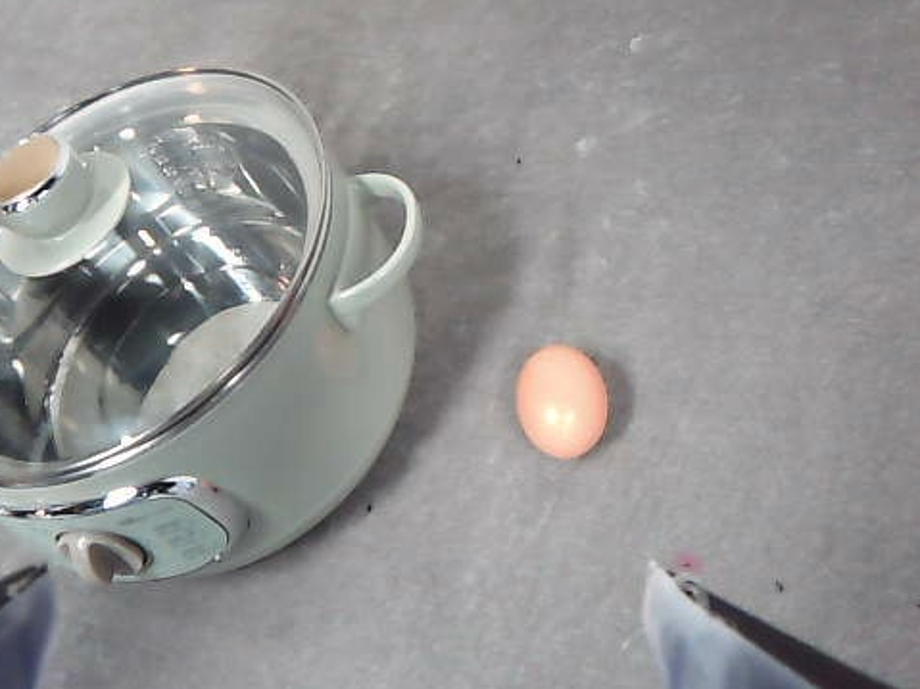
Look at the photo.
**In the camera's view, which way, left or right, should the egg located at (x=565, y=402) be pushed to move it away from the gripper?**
right

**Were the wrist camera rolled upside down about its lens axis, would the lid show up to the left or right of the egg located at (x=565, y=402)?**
right

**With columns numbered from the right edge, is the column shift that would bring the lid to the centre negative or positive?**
negative

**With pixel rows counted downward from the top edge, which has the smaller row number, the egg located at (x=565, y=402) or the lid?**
the lid

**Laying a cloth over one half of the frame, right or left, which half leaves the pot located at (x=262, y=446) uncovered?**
right

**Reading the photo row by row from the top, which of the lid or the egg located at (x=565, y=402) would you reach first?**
the lid

